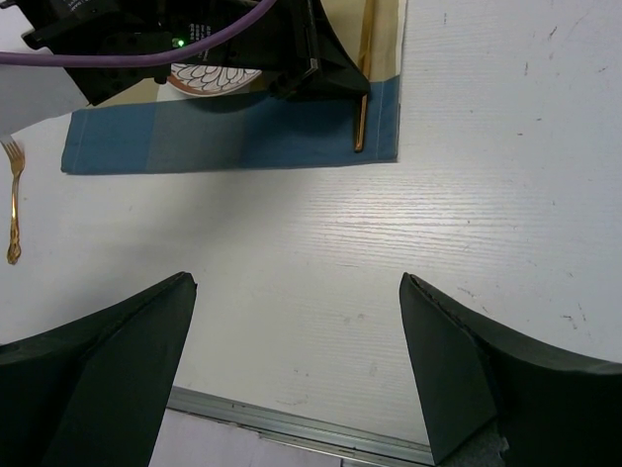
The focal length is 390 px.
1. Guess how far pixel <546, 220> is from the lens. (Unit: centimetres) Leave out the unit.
35.0
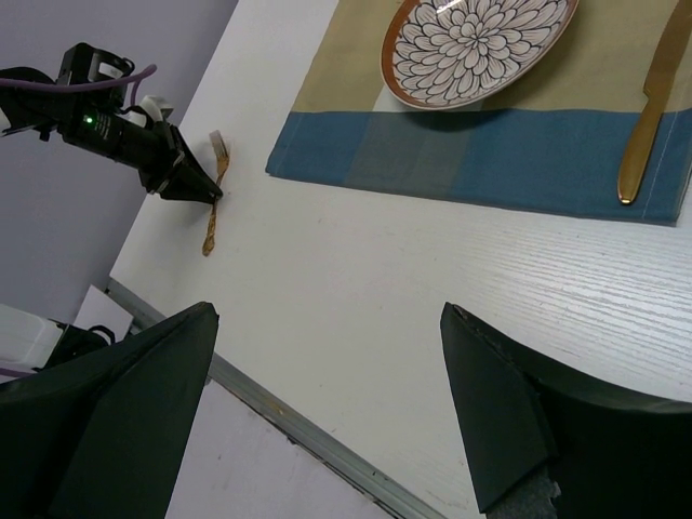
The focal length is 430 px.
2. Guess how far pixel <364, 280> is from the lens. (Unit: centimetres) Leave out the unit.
44.8
